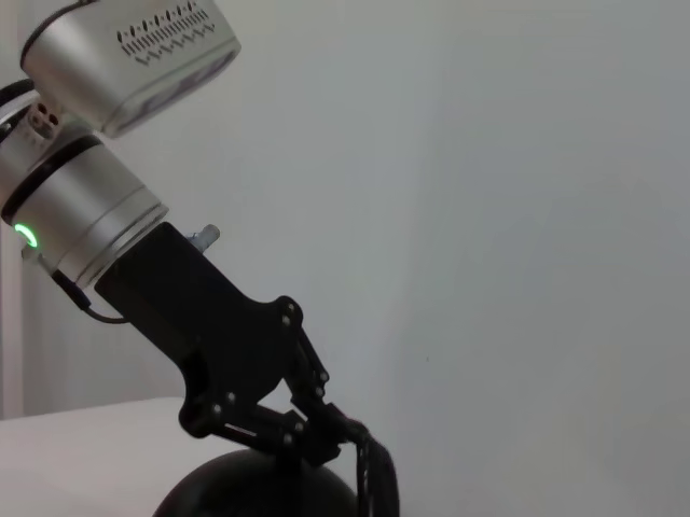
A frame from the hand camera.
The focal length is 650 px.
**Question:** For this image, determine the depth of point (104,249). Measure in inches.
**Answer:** 13.5 in

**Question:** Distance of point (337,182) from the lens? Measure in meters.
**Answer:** 0.608 m

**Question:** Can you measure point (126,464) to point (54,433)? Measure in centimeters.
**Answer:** 12.7 cm

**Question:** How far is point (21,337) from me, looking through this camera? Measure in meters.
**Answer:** 1.226 m

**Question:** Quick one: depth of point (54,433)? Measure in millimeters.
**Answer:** 733 mm

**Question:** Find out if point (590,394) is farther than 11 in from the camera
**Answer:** yes

